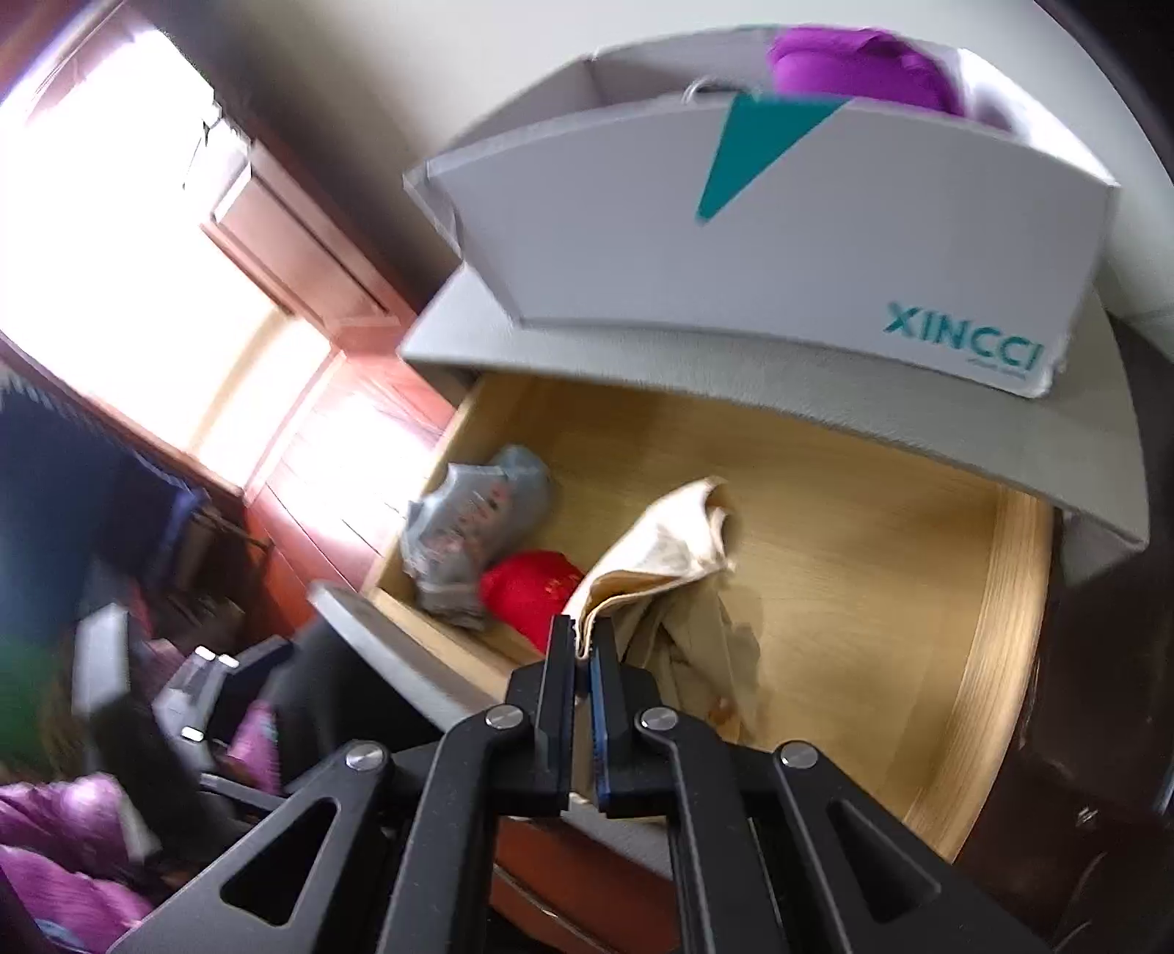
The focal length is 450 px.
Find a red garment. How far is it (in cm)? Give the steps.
Pixel: (527, 588)
Edges: (507, 622), (559, 553)
Apparent span = sqrt((559 - 507)**2 + (622 - 553)**2) = 86 px
Physical span ~ 6.0 cm
Distance from the camera = focal length * physical span / apparent span = 450 * 6.0 / 86 = 31.4 cm
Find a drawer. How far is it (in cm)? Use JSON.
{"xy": [890, 581], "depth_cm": 22.7}
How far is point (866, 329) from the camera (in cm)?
14.0
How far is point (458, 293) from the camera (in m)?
0.306
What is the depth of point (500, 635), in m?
0.330
